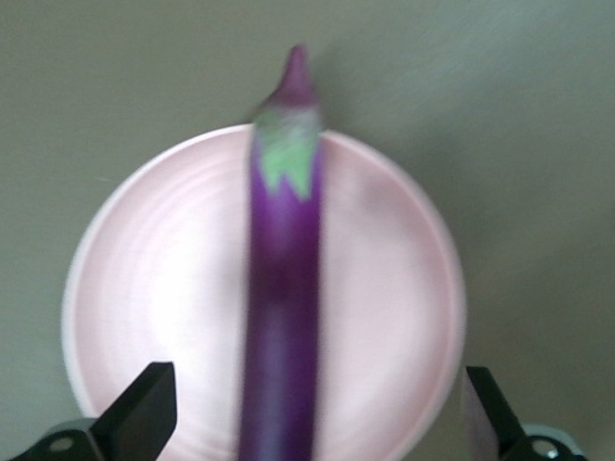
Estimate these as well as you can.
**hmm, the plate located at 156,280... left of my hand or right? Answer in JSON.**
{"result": "left"}

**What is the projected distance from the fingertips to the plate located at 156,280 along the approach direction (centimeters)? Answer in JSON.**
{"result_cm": 9.3}

